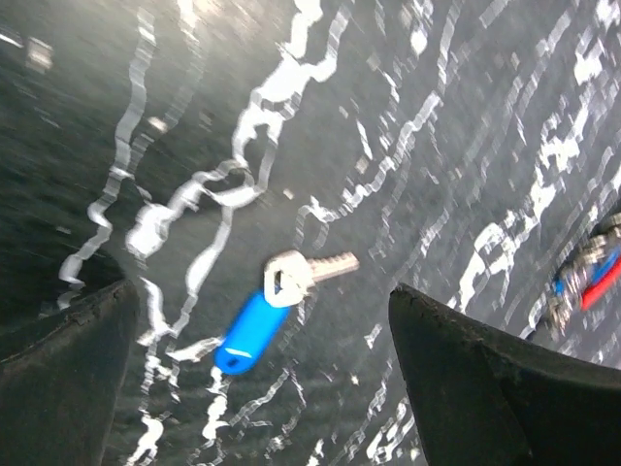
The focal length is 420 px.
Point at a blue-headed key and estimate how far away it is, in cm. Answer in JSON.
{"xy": [295, 272], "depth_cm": 19.3}
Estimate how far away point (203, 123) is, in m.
0.141
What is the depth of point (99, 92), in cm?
12.2
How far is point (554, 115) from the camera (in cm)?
24.0
